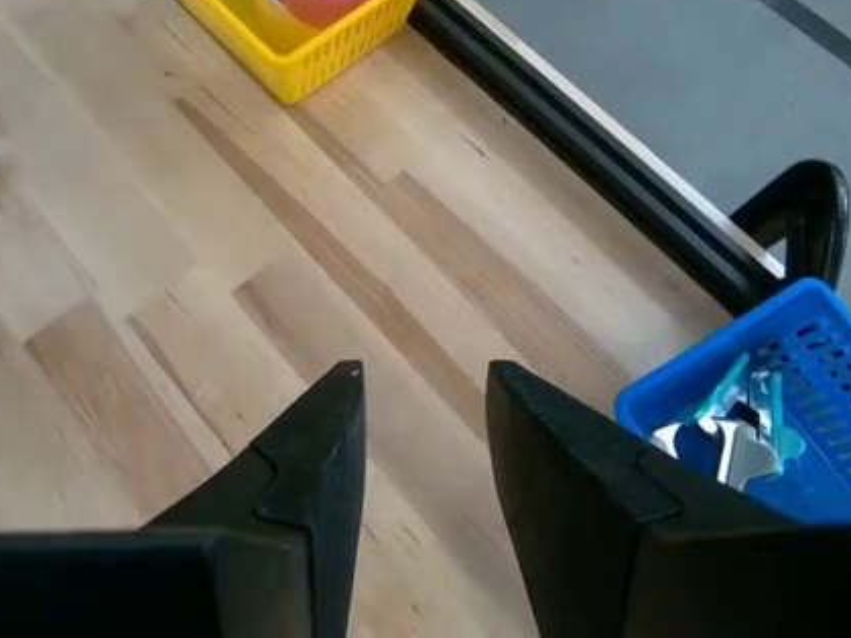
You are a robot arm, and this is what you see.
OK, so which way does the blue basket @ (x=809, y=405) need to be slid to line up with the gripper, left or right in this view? Left
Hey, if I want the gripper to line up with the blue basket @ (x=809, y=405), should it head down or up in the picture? Down
